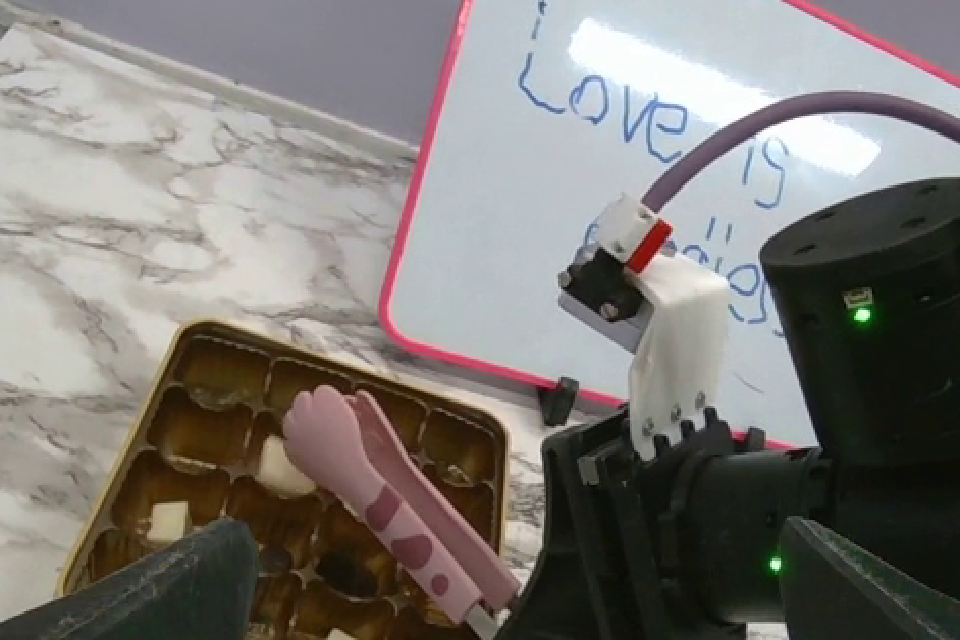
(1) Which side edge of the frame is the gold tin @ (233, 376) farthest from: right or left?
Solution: Right
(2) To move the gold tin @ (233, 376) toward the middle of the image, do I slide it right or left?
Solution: Right
